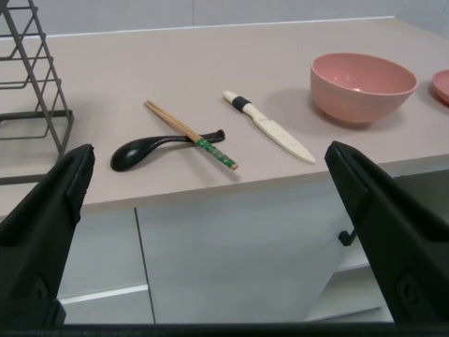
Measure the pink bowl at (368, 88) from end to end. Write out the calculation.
Physical size ~ 14.3 cm
Endpoints: (311, 88), (414, 88)
Apparent size = 414 - 311 = 103 px
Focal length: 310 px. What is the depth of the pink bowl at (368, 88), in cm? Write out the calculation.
Distance from the camera = focal length * physical size / apparent size = 310 * 14.3 / 103 = 43.0 cm
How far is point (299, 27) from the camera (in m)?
0.832
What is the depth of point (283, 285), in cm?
63.4
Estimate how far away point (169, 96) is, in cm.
53.0
